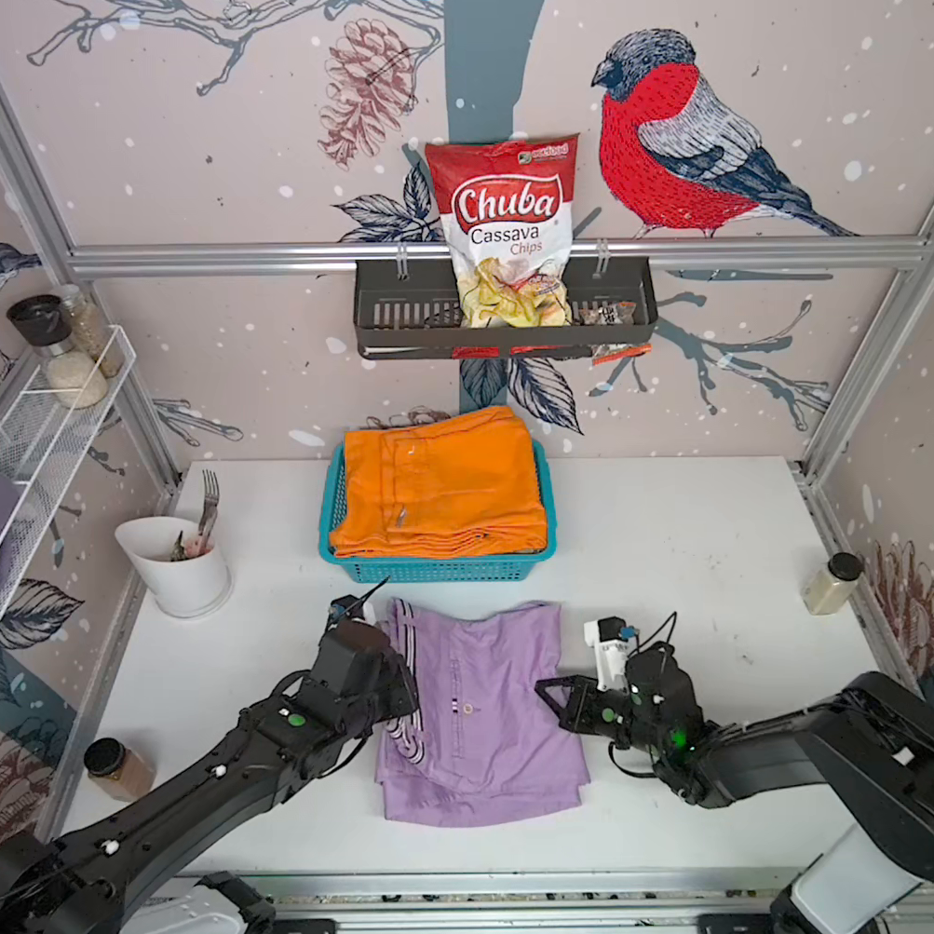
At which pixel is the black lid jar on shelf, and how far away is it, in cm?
(47, 320), 79.2 cm
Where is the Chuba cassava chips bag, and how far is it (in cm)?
(505, 202), 81.4 cm
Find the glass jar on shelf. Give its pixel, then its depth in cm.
(87, 322), 86.5 cm
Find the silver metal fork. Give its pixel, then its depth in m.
(208, 515), 1.031 m
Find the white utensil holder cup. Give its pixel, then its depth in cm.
(185, 572), 95.8 cm
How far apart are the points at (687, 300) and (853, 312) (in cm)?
26.6
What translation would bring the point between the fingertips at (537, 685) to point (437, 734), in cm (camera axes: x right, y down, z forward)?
-13.4, 5.0, -4.9
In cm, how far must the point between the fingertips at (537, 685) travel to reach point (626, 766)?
15.9
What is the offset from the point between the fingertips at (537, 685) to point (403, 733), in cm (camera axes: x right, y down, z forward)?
-17.2, 3.2, -10.5
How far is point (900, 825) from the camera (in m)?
0.464
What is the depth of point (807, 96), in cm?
83.0
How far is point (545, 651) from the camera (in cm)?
92.7
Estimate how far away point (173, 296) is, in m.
1.025
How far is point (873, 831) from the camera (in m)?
0.491
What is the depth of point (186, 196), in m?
0.904
